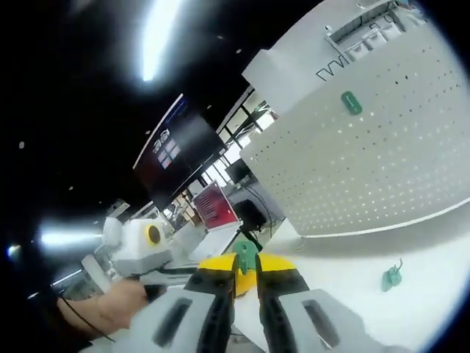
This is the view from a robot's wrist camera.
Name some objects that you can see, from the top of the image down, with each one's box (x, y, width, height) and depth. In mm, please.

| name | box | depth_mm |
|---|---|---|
| large black monitor | [134, 96, 91, 114] | 695 |
| laptop | [189, 182, 53, 80] | 836 |
| black chair | [233, 199, 34, 33] | 2715 |

